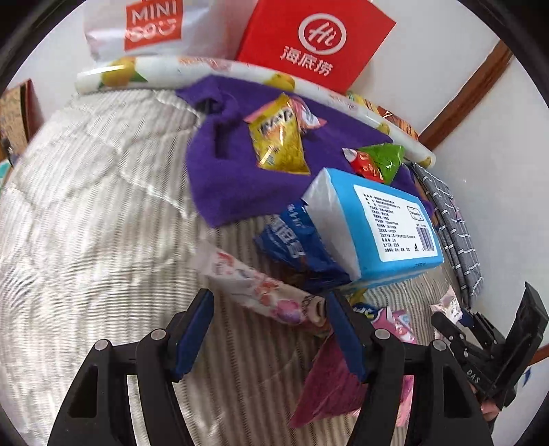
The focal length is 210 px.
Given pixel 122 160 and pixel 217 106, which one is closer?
pixel 122 160

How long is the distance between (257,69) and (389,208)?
26.7cm

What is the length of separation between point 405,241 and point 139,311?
0.617 ft

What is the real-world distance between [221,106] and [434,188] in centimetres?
41.9

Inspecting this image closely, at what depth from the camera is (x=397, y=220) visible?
14.5 cm

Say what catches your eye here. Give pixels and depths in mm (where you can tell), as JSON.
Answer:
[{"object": "blue snack bag", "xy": [295, 247], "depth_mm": 129}, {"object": "dark pink wrapper", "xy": [329, 388]}, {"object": "striped bed", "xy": [103, 223], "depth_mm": 118}, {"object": "blue tissue pack", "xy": [374, 223], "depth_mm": 129}, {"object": "purple towel", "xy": [223, 178], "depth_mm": 136}, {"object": "floral-print packet", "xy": [261, 288], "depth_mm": 114}]

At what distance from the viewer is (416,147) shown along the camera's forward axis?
42.0 cm

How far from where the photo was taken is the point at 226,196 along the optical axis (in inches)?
5.64

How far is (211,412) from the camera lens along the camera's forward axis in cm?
8.8

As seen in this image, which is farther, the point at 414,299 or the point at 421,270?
the point at 414,299

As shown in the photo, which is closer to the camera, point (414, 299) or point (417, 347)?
point (417, 347)

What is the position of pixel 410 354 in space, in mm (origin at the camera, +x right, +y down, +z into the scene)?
(58, 48, 63)

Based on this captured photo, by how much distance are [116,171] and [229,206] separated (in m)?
0.111

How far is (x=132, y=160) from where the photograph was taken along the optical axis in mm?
153

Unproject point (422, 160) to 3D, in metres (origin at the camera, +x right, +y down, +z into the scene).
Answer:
(0.430, -0.219, 0.454)

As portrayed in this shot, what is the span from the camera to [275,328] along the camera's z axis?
0.130 m

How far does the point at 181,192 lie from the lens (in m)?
0.157

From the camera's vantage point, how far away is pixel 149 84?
20.5 centimetres
